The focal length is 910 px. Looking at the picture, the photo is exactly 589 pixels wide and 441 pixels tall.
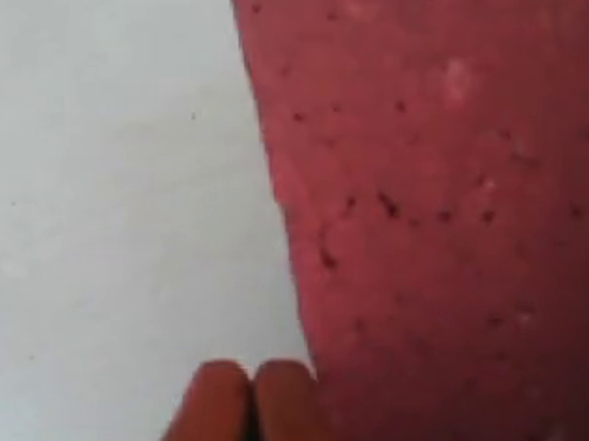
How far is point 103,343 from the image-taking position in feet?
0.572

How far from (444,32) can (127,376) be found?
0.100 meters

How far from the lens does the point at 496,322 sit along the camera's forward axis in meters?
0.099

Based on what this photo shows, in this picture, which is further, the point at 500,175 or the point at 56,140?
the point at 56,140

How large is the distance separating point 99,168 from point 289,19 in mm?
83

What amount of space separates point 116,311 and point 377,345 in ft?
0.285

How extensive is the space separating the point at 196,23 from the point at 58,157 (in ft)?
0.126

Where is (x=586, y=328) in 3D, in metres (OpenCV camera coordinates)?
(0.030, 0.011, 0.097)

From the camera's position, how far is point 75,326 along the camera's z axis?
175 millimetres

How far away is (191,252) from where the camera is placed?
17.7 centimetres

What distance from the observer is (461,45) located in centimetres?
10.1

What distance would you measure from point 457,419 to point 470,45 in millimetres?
40

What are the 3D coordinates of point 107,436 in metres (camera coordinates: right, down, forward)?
(-0.035, 0.041, 0.173)

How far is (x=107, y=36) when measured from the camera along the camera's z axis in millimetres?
181

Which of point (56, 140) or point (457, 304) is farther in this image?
point (56, 140)

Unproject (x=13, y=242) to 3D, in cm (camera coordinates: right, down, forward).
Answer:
(-5.5, 0.4, 17.6)

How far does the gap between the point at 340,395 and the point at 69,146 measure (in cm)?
9.9

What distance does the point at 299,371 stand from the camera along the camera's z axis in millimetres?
112

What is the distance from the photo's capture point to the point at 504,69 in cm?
10.1

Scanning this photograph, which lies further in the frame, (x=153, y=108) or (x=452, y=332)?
(x=153, y=108)

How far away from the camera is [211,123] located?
0.588 feet
